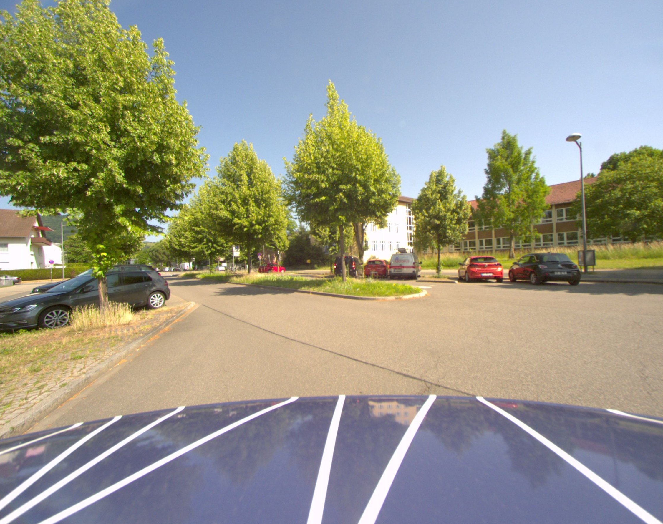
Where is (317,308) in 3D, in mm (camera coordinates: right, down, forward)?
(-444, 1504, 8757)

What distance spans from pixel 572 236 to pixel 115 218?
57.9 metres

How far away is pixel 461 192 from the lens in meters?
15.7

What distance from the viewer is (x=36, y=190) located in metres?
5.42

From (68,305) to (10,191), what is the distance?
3.53m

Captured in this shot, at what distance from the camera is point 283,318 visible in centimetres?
758

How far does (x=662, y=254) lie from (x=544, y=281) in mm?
17252

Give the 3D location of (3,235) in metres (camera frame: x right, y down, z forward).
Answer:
(-47.40, -3.78, 40.93)

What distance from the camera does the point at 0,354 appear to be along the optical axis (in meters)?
5.42

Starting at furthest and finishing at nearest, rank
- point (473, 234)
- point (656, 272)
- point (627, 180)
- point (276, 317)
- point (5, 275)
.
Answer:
point (473, 234), point (5, 275), point (627, 180), point (656, 272), point (276, 317)

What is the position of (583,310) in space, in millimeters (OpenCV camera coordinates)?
(6246, 1196, 6364)

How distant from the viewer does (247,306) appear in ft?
33.1

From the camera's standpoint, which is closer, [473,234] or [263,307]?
[263,307]

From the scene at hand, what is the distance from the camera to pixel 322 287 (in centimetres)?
1191

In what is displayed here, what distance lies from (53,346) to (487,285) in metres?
16.1

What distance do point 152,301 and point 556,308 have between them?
41.3 feet

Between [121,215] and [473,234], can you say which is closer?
[121,215]

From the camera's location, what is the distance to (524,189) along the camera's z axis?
88.0 ft

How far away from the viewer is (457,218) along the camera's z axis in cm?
1571

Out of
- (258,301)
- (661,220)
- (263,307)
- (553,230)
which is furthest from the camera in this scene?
(553,230)

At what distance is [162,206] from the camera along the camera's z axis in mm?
7176

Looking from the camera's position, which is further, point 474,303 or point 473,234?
point 473,234

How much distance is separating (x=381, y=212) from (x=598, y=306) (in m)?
7.29
